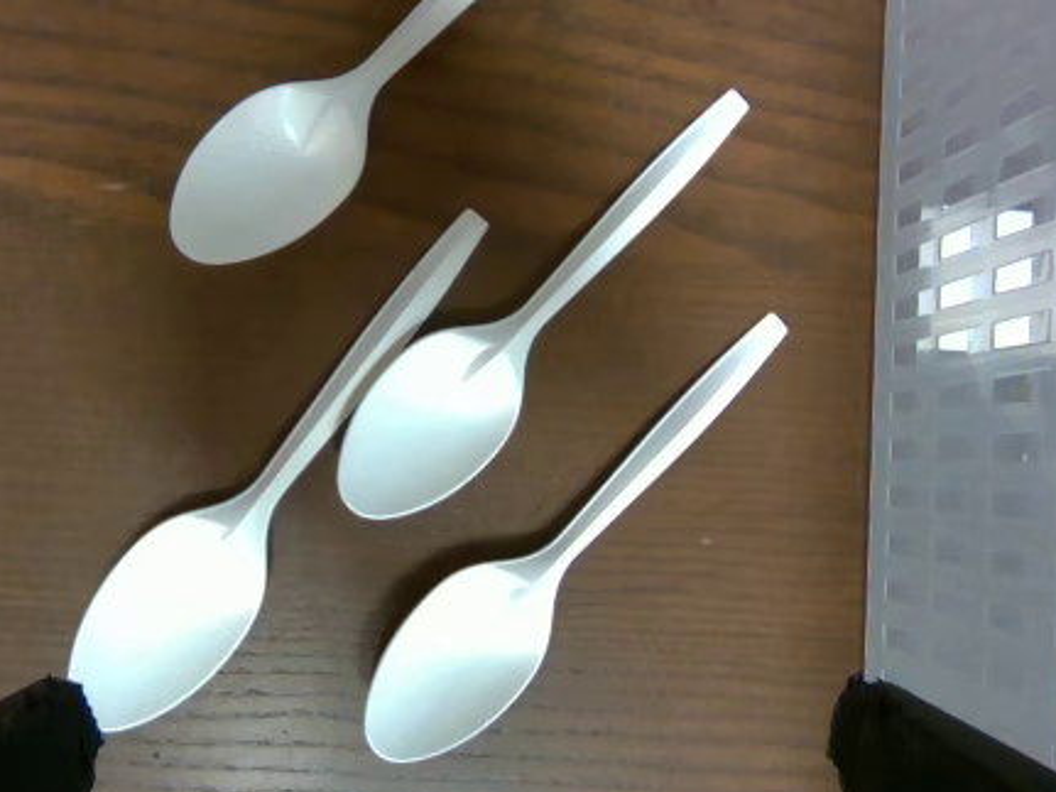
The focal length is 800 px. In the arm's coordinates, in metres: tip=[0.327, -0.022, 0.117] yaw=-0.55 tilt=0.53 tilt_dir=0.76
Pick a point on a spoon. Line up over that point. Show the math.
Spoon: at (437, 415)
Spot straight below the gripper: (384, 587)
Error right in the image ≈ 0.013 m
Error up in the image ≈ 0.046 m
Image right, in the arm's axes = (cos(yaw), sin(yaw)) = (cos(-0.55), sin(-0.55)) = (0.853, -0.523)
Image up, in the arm's axes = (-sin(yaw), cos(yaw)) = (0.523, 0.853)
Move = error right * image right + error up * image up = 0.013 * (0.853, -0.523) + 0.046 * (0.523, 0.853) = (0.035, 0.032) m
New position = tip + move = (0.327, -0.022) + (0.035, 0.032) = (0.362, 0.010) m
Length of the move = sqrt(0.035^2 + 0.032^2) = 0.047 m
Lined up to begin with (within 0.02 m)? 0.047 >= 0.02, so no
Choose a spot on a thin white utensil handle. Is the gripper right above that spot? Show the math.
Thin white utensil handle: at (726, 378)
Spot straight below the gripper: (384, 587)
Error right in the image ≈ 0.099 m
Error up in the image ≈ 0.060 m
Image right, in the arm's axes = (cos(yaw), sin(yaw)) = (cos(-0.55), sin(-0.55)) = (0.853, -0.523)
Image up, in the arm's axes = (-sin(yaw), cos(yaw)) = (0.523, 0.853)
Move = error right * image right + error up * image up = 0.099 * (0.853, -0.523) + 0.060 * (0.523, 0.853) = (0.116, -0.001) m
New position = tip + move = (0.327, -0.022) + (0.116, -0.001) = (0.443, -0.023) m
Length of the move = sqrt(0.116^2 + (-0.001)^2) = 0.116 m
Lined up (within 0.02 m)? 0.116 >= 0.02, so no
